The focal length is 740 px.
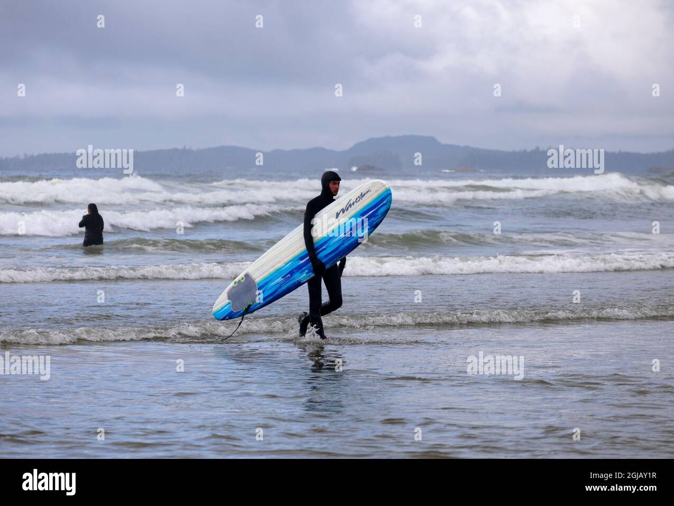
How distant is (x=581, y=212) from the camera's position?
30436 millimetres

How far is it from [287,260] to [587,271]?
312 inches

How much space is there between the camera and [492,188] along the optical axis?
41.4 metres

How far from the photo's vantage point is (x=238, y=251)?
16320 mm

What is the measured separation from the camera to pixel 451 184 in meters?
45.2

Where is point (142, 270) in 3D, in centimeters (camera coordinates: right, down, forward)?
(-327, 30, 1241)

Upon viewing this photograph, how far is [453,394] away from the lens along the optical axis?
5.36m

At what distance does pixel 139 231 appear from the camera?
70.5 ft

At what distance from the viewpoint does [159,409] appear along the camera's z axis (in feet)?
16.0

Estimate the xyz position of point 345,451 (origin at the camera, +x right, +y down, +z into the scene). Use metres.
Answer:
(0.05, 1.10, 4.09)

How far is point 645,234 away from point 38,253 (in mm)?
16166

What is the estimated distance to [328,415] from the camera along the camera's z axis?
4.79 m

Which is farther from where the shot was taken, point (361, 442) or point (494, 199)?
point (494, 199)

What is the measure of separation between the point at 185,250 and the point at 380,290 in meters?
6.31

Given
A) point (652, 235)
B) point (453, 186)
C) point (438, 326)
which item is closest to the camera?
point (438, 326)

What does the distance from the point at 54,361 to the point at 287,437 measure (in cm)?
312

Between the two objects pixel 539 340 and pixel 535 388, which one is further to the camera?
pixel 539 340

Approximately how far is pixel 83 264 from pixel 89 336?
634 centimetres

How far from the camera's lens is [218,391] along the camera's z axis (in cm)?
545

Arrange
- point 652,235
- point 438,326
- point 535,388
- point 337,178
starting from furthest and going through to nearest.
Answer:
1. point 652,235
2. point 438,326
3. point 337,178
4. point 535,388

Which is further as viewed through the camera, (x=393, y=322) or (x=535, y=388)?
(x=393, y=322)

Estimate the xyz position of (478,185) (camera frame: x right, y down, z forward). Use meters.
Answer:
(8.11, -3.87, 42.35)

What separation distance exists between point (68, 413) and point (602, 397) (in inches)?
145
